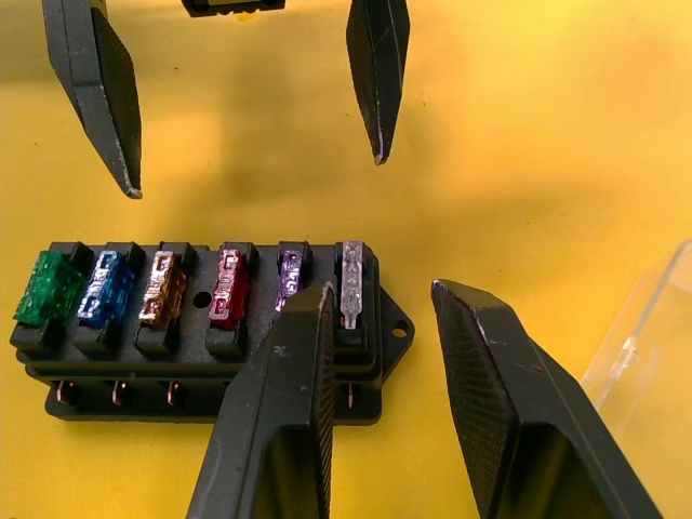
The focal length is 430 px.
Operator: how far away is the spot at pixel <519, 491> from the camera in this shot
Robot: 0.063 m
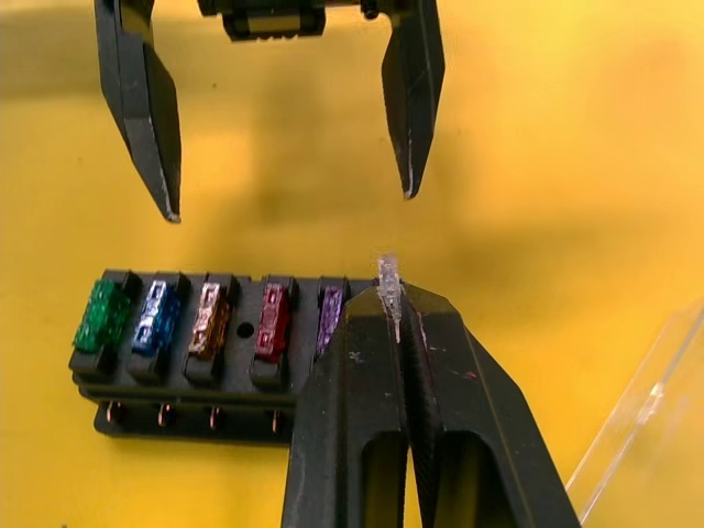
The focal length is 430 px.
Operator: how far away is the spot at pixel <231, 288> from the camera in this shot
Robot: 0.119 m
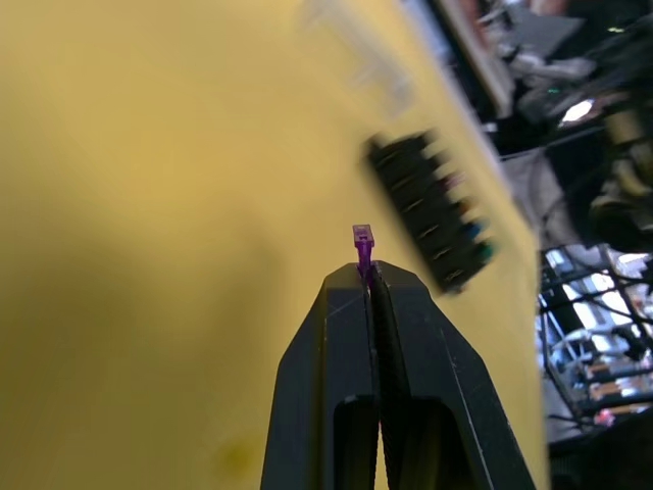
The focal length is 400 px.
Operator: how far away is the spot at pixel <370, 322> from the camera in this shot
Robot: 0.069 m
